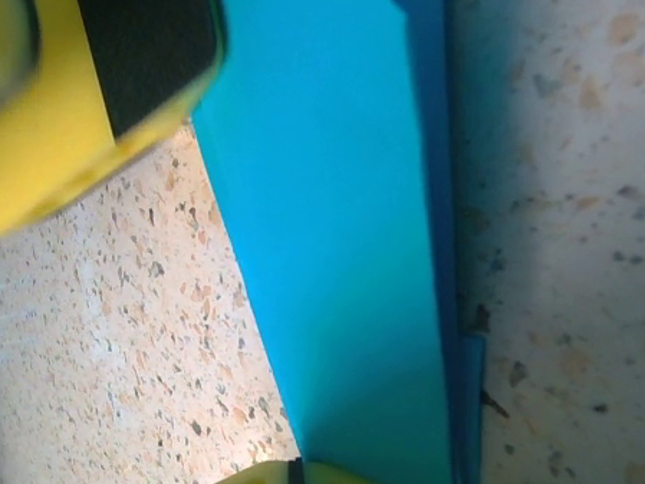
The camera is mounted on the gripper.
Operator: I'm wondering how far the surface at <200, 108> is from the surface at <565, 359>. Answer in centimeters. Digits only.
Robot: 6.2
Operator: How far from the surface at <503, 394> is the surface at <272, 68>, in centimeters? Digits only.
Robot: 4.9
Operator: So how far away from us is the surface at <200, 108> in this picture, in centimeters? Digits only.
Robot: 8.8
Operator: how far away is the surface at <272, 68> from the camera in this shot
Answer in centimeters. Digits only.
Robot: 7.4
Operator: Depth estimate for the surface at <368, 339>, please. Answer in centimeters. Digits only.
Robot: 7.3
